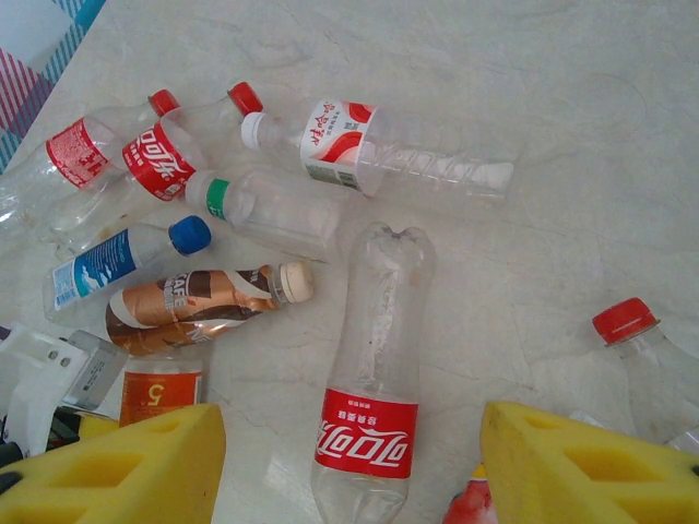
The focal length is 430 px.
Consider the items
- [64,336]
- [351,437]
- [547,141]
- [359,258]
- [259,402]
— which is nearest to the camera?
[351,437]

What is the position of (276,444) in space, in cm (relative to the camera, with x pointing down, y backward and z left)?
(14.3, -33.6, 5.3)

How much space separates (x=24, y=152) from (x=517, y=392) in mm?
603

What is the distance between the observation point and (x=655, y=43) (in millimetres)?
319

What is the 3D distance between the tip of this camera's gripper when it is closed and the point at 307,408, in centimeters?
25.7

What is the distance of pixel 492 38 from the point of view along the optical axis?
36.1 centimetres

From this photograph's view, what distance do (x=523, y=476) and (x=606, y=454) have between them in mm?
14

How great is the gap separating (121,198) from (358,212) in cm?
24.8

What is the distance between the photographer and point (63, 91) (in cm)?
52.4

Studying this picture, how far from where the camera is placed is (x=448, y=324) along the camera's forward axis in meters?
0.318

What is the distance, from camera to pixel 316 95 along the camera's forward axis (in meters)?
0.404

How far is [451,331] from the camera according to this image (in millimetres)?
316

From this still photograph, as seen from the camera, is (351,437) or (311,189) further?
(311,189)

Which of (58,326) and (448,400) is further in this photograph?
(58,326)

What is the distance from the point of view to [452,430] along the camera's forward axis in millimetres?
300

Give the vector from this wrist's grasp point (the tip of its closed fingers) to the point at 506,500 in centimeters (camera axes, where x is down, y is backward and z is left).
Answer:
(1.0, 1.2, -2.9)

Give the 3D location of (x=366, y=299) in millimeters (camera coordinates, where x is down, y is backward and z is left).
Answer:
(24, -291, -15)

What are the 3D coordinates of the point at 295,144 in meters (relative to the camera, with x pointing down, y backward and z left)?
(-0.092, -0.332, 0.038)

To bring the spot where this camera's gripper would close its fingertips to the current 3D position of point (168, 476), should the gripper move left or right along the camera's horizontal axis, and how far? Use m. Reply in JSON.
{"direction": "left", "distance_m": 0.029}

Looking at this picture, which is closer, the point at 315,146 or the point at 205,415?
the point at 205,415

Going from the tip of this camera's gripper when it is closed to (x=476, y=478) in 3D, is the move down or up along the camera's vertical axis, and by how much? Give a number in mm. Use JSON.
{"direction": "down", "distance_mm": 93}

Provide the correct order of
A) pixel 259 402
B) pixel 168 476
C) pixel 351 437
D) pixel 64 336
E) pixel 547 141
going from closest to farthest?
pixel 168 476 → pixel 351 437 → pixel 547 141 → pixel 259 402 → pixel 64 336

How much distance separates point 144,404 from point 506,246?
11.56 inches

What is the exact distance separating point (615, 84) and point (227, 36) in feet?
1.228

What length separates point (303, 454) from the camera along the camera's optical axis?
0.328 m

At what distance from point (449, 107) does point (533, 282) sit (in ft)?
0.527

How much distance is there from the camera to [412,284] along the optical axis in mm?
298
